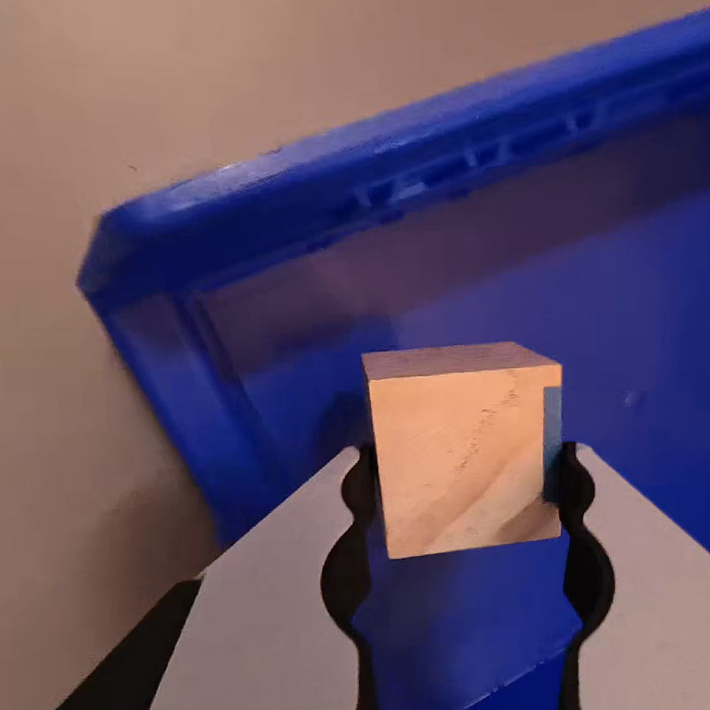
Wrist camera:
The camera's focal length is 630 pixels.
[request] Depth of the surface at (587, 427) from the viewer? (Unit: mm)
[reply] 228 millimetres
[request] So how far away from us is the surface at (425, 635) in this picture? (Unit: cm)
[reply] 22.1 centimetres
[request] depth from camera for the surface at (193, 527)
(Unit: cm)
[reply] 20.2 centimetres
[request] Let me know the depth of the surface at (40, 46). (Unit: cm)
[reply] 18.6 centimetres
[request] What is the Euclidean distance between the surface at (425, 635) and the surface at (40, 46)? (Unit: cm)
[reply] 20.2 centimetres
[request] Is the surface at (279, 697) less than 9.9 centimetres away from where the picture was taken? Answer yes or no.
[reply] yes
